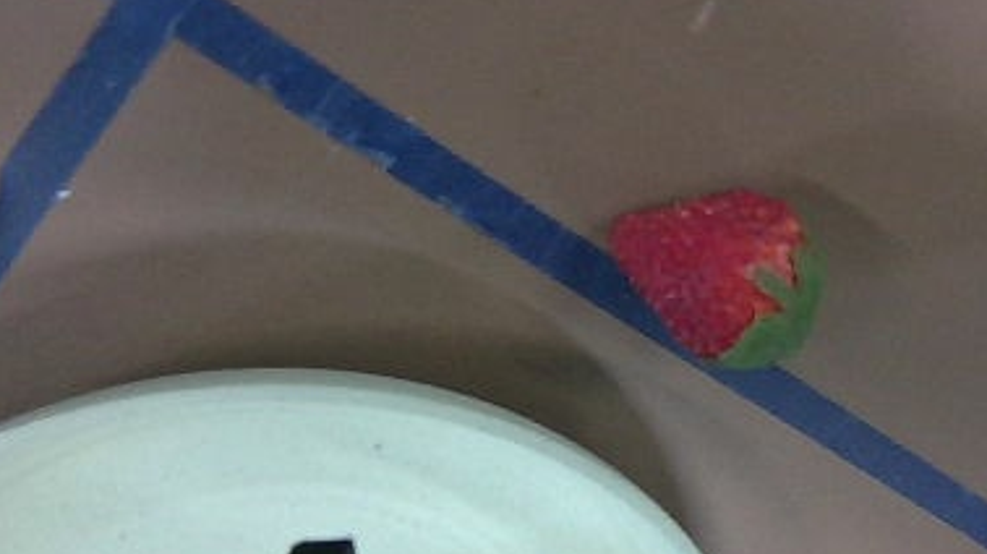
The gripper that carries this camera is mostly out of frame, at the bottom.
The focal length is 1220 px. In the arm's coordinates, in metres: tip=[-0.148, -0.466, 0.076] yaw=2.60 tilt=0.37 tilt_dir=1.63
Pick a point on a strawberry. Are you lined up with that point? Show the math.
Strawberry: pixel (719, 262)
Going straight down, the gripper lands at: (629, 289)
Offset right in the picture ~ 0.013 m
Offset up in the picture ~ 0.010 m
Picture right, in the arm's axes = (cos(yaw), sin(yaw)) = (cos(2.60), sin(2.60)) = (-0.857, 0.516)
Picture up, in the arm's axes = (-sin(yaw), cos(yaw)) = (-0.516, -0.857)
Move = offset right * picture right + offset up * picture up = 0.013 * (-0.857, 0.516) + 0.010 * (-0.516, -0.857) = (-0.016, -0.002) m
Target = tip + move = (-0.148, -0.466) + (-0.016, -0.002) = (-0.164, -0.468) m
Length of the move = sqrt((-0.016)**2 + (-0.002)**2) = 0.016 m
Lined up (within 0.02 m)? 0.016 < 0.02, so yes
